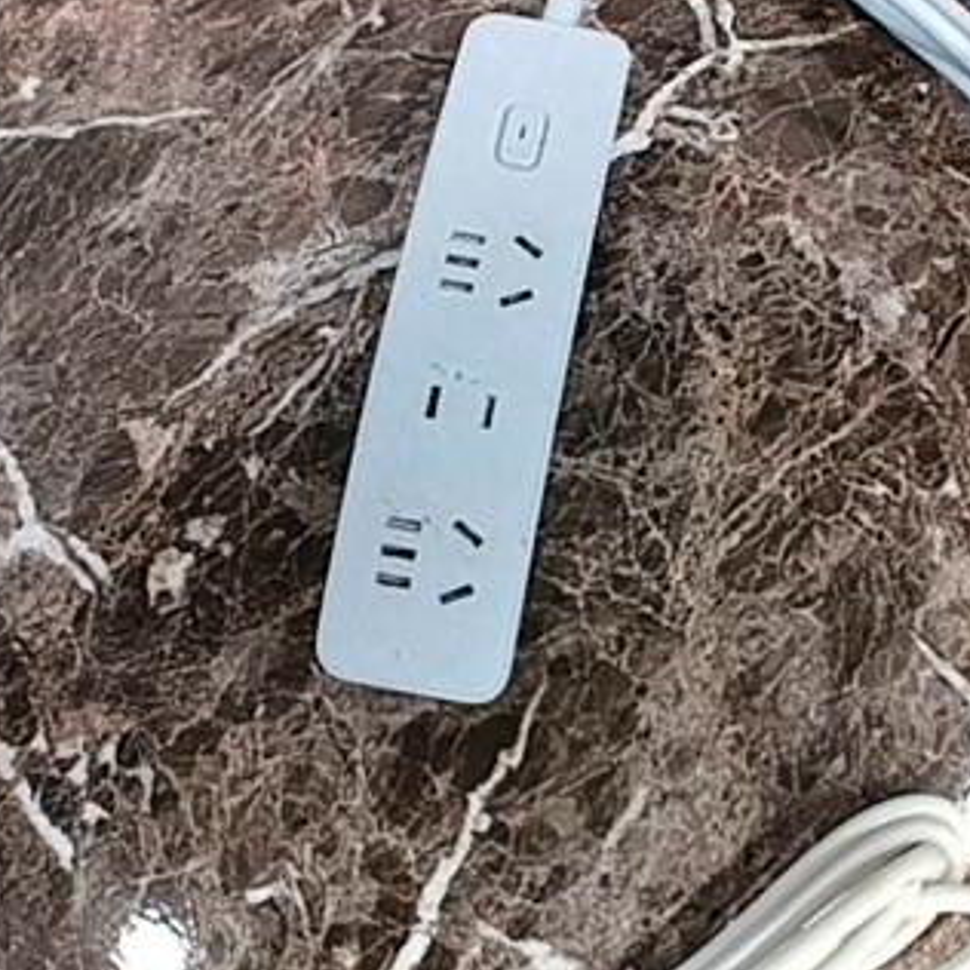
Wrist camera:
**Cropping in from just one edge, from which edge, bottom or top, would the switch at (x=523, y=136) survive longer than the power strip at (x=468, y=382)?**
bottom

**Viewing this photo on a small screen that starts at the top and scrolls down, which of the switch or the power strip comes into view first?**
the switch

